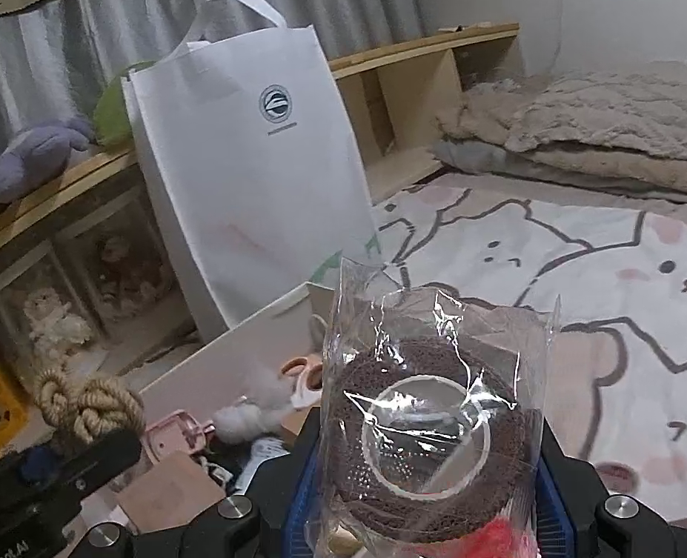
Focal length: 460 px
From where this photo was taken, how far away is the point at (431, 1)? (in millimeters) 1272 mm
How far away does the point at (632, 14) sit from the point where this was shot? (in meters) 0.848 m
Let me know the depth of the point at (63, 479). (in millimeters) 152 mm
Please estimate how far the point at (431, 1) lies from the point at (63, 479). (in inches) 60.5 in
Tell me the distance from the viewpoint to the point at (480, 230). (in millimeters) 707 mm
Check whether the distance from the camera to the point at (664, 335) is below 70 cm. yes
